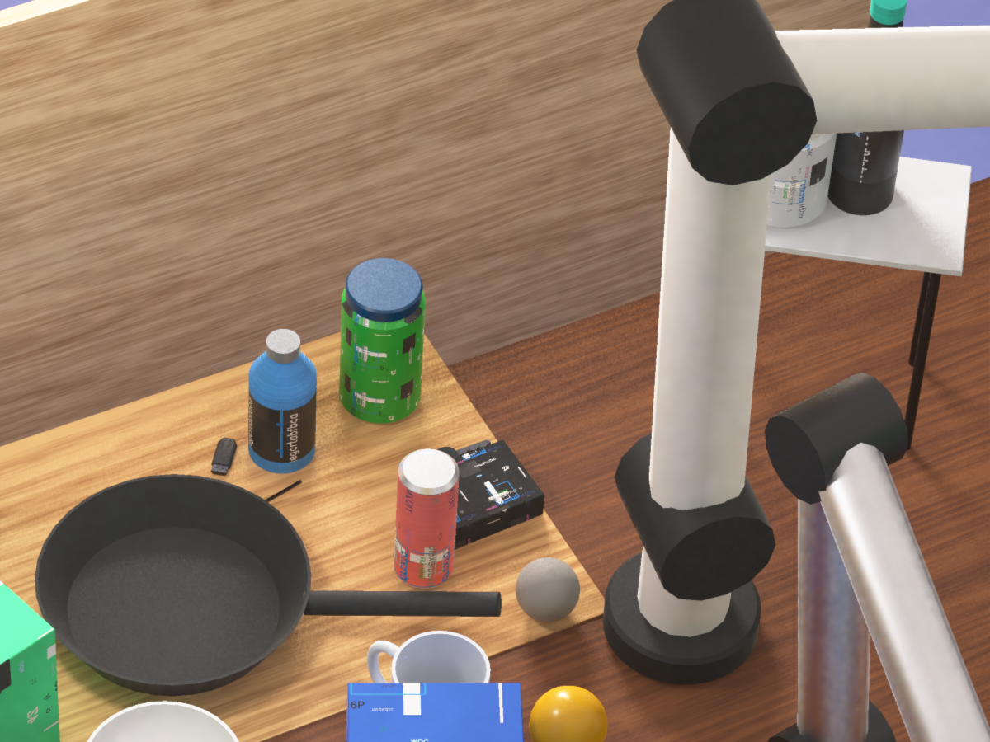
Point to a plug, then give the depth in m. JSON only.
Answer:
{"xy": [223, 456], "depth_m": 3.823}

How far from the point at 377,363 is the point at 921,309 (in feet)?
1.672

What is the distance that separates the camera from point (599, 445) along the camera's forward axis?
12.681 feet

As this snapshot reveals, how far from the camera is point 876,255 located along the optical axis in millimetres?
3697

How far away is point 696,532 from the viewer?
3.534m

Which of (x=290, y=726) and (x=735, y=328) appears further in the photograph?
(x=290, y=726)

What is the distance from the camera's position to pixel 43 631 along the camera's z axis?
11.384 ft

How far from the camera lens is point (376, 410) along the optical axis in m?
3.848

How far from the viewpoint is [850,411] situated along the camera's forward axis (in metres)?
3.252

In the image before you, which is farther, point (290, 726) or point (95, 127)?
point (95, 127)

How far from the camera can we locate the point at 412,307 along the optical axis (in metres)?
3.769

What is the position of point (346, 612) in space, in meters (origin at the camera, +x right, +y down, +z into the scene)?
(-0.129, 0.210, 3.662)

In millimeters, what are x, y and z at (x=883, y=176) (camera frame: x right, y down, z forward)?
(341, -171, 3700)

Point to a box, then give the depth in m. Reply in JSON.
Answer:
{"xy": [493, 493], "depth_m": 3.780}

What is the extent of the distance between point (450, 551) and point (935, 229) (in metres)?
0.513

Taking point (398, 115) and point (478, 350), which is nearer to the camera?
point (398, 115)

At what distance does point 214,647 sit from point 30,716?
0.701 ft

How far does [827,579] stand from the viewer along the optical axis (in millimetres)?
3340

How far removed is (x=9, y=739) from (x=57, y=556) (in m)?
0.233
